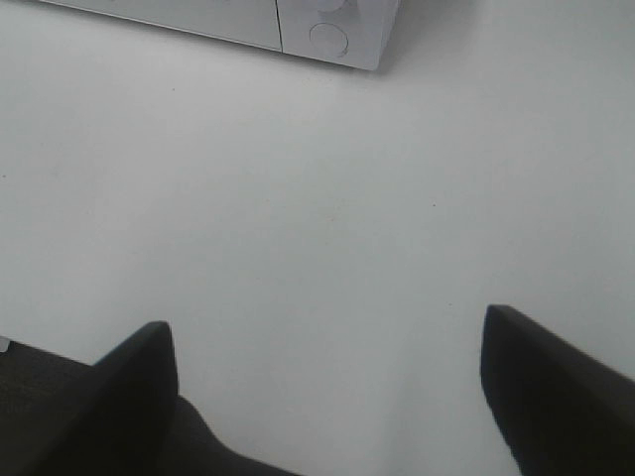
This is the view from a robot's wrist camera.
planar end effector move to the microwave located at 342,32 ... 2.9 cm right; 7.0 cm up
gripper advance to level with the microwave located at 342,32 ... 35.9 cm
